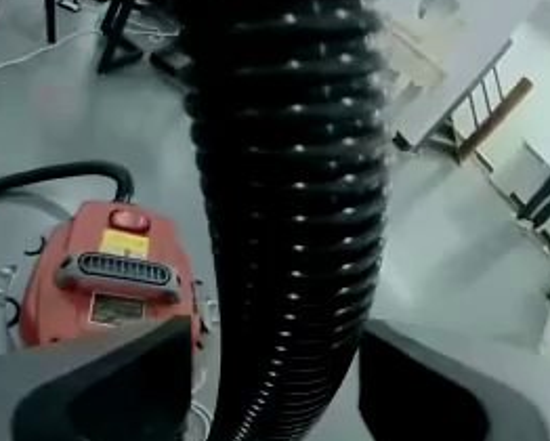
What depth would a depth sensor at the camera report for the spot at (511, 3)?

5.9 feet

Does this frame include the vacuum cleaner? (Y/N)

Y

